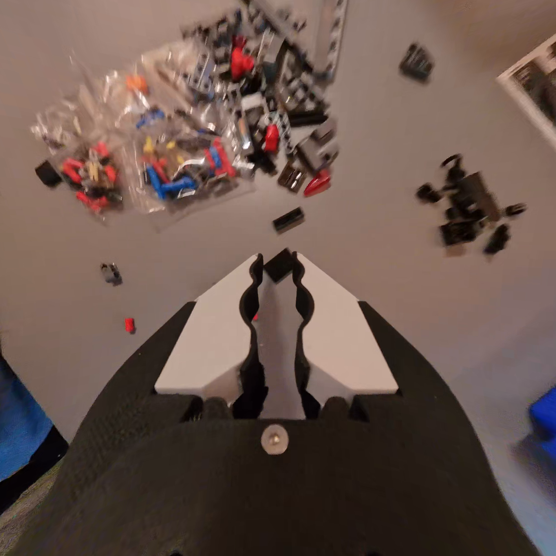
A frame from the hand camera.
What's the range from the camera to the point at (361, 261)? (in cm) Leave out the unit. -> 17.6
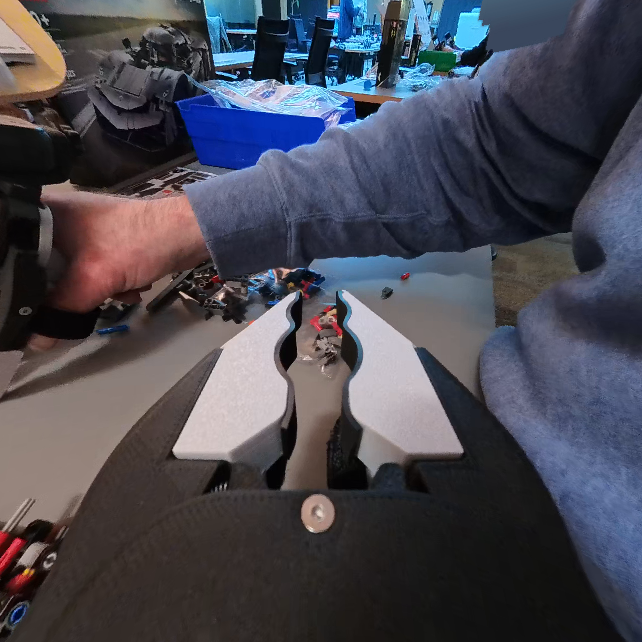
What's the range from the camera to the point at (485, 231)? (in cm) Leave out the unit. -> 24.5
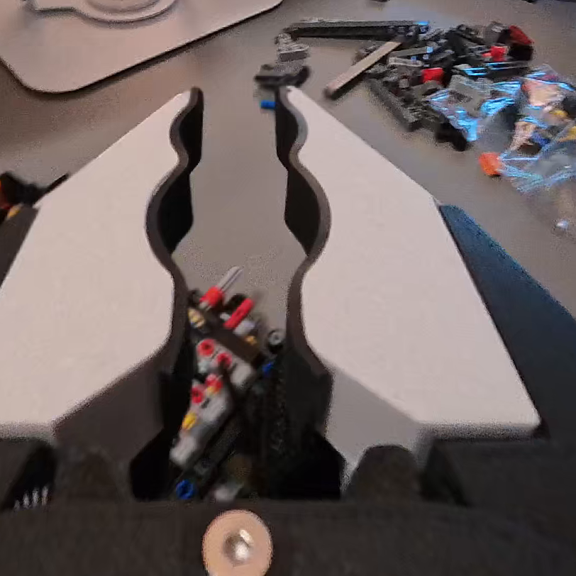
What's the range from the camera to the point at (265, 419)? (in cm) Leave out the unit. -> 21.7
